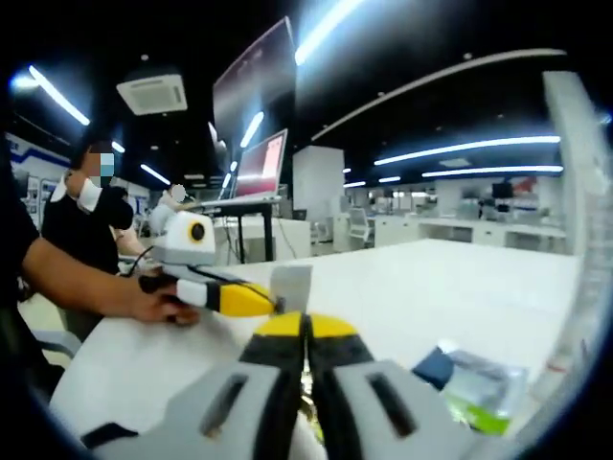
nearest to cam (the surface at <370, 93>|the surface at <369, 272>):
The surface at <369, 272>
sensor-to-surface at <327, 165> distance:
16 feet
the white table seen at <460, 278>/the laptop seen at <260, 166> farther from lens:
The laptop
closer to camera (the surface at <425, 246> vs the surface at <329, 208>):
The surface at <425, 246>
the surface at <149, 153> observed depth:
13 feet
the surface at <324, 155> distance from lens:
16 feet
